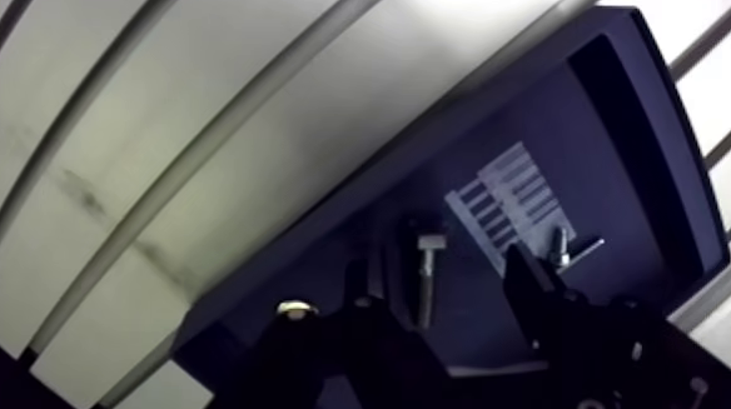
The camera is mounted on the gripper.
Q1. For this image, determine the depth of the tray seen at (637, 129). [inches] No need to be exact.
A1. ~6 in.

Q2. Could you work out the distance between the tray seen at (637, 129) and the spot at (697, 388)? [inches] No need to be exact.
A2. ~4 in.

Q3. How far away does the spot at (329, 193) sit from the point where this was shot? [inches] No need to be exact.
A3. ~7 in.

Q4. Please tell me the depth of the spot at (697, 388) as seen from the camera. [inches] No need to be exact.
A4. ~4 in.

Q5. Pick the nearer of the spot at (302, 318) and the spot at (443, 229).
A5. The spot at (302, 318).

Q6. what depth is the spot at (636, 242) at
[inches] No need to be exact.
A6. ~7 in.

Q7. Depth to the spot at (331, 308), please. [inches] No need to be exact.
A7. ~8 in.

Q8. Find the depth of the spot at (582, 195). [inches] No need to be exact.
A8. ~7 in.

